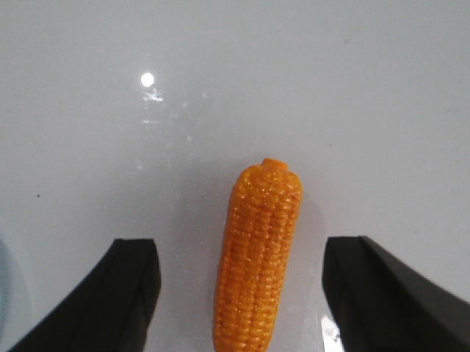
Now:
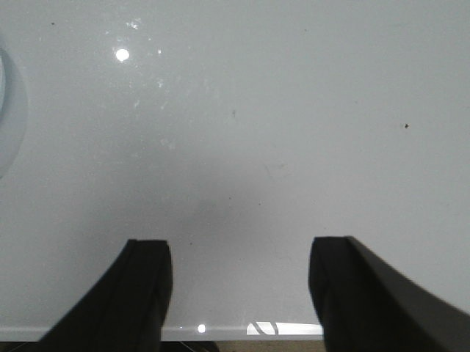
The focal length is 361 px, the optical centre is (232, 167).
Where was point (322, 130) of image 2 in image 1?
hidden
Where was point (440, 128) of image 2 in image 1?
out of view
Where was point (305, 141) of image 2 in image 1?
hidden
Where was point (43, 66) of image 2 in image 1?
[37, 249]
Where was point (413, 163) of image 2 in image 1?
out of view
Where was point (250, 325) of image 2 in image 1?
out of view
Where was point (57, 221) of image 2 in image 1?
out of view
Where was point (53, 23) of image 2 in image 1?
[38, 194]
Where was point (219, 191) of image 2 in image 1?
out of view
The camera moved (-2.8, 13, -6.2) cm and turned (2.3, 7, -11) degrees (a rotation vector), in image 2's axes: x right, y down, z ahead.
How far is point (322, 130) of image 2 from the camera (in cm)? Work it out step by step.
Match in image 1: hidden, so can't triangulate
Depth ≈ 31.7 cm
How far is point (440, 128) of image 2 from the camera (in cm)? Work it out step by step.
Match in image 1: out of view, so can't triangulate
Depth ≈ 32.0 cm
